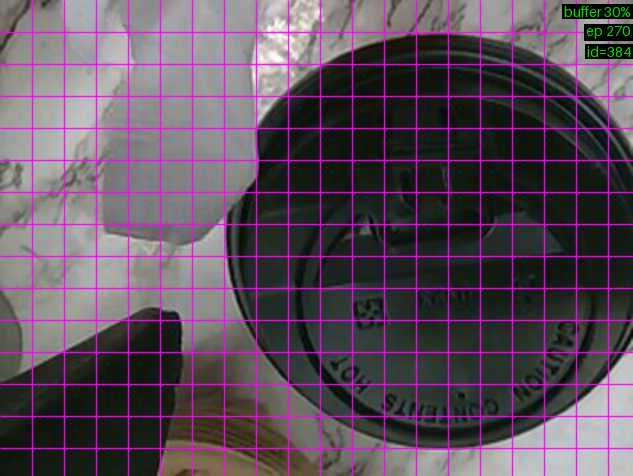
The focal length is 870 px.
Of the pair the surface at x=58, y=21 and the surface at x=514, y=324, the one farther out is the surface at x=58, y=21.
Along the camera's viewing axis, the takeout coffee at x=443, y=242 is 17.0 centimeters out.
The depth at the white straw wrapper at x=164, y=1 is 9.0 centimeters.
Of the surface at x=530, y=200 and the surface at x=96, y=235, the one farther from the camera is the surface at x=96, y=235.
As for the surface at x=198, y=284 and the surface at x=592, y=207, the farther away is the surface at x=198, y=284.
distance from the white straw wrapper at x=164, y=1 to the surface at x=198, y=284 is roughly 22.8 centimeters
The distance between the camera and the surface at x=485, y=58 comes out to 16.2 centimeters.
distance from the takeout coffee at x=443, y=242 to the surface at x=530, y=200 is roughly 1.9 centimeters
